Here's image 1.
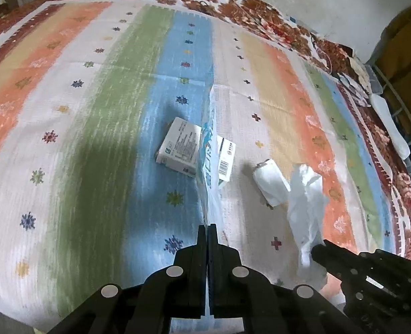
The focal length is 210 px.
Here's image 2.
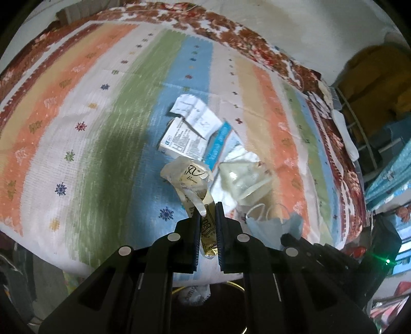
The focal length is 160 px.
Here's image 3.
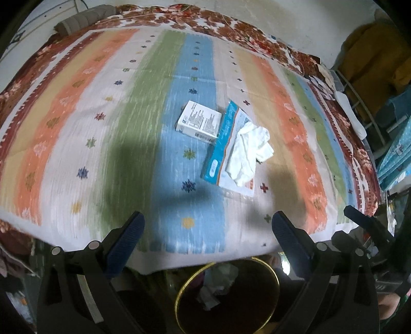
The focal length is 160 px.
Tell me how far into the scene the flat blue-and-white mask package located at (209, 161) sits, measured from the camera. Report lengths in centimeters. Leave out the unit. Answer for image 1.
14.0
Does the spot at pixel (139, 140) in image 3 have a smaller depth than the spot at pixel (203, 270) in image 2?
No
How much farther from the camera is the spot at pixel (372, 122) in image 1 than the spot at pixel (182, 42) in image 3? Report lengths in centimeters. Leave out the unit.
28.4
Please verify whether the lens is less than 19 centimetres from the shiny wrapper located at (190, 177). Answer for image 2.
Yes
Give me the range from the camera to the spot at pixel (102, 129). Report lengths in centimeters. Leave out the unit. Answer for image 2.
23.5
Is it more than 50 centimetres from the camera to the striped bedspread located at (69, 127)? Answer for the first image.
No
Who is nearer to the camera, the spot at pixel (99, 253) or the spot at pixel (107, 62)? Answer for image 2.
spot at pixel (99, 253)
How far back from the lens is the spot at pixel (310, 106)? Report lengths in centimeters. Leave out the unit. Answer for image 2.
74.4
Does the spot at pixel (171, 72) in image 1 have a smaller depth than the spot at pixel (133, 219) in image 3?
No
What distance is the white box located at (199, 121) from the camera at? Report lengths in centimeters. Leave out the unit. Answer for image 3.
28.9
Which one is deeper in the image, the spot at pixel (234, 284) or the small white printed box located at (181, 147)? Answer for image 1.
small white printed box located at (181, 147)
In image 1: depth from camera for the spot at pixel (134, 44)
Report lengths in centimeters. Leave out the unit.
38.6
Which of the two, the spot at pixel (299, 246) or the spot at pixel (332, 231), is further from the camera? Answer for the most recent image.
spot at pixel (332, 231)
